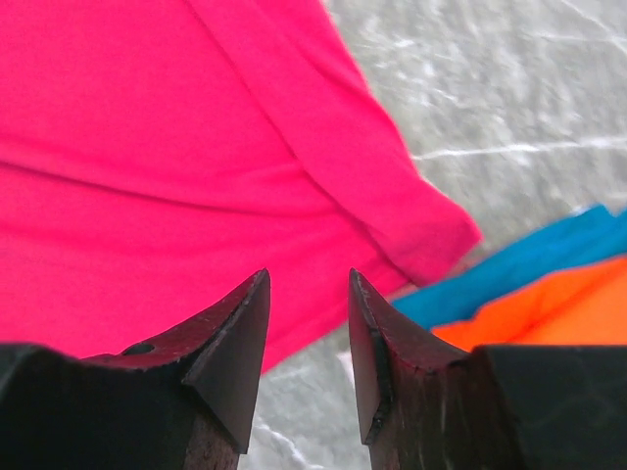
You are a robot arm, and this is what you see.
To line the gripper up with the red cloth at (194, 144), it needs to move three inches left.
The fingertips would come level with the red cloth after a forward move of four inches.
